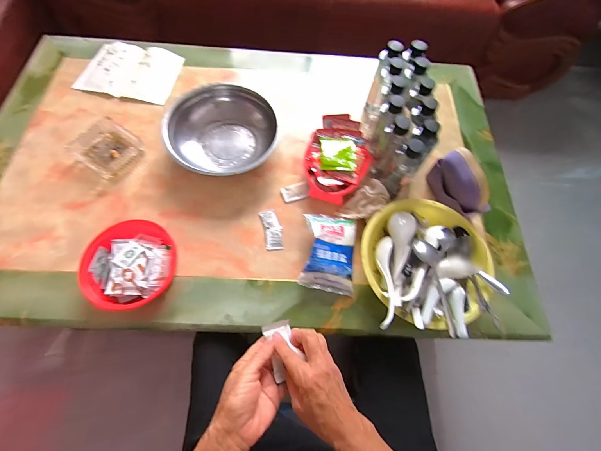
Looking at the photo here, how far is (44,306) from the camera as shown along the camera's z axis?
539mm

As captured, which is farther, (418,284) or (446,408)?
(446,408)

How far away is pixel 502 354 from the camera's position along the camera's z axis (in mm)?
1001

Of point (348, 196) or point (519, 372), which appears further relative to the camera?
point (519, 372)

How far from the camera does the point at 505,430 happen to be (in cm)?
106.6

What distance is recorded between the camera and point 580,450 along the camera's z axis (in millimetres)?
848

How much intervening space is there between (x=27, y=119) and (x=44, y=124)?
0.064 metres

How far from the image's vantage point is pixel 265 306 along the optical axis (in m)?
0.559

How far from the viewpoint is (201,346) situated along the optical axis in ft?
1.863

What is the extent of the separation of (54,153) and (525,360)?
1456mm

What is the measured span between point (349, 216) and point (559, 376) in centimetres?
83.0

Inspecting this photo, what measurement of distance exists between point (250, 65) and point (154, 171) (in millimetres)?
482

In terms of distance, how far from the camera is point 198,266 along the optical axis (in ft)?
1.894

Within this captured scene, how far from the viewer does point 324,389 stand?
32.0 cm

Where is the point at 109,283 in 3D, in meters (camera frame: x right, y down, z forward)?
(-0.351, 0.106, 0.517)

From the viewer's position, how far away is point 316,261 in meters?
0.545

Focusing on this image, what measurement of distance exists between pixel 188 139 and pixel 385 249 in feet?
1.682

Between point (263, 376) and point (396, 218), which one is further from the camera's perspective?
point (396, 218)

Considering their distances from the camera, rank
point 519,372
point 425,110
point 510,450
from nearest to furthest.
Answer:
point 425,110
point 519,372
point 510,450

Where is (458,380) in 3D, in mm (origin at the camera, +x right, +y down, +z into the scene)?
(699, 684, 1247)

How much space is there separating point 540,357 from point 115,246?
46.92 inches

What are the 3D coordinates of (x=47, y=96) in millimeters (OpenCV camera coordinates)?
(-644, -328, 717)

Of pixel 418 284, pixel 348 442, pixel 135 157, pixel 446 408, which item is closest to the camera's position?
pixel 348 442
